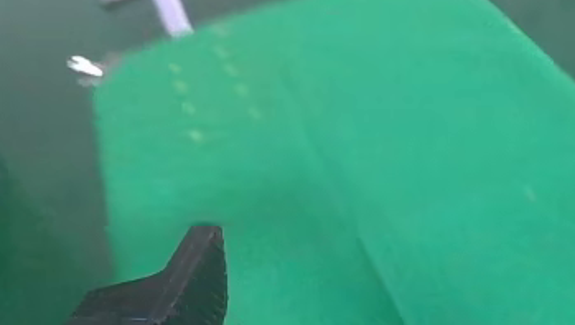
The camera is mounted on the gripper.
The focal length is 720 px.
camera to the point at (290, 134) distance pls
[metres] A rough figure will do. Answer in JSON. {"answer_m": 1.02}
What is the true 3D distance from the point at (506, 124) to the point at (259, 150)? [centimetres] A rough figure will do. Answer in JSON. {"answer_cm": 34}
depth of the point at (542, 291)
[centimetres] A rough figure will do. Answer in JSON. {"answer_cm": 69}
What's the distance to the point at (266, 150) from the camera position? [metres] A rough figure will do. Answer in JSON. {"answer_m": 1.01}
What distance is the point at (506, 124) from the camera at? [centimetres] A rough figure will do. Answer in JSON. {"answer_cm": 88}
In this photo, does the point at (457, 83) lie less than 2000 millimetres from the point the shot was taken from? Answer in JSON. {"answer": true}
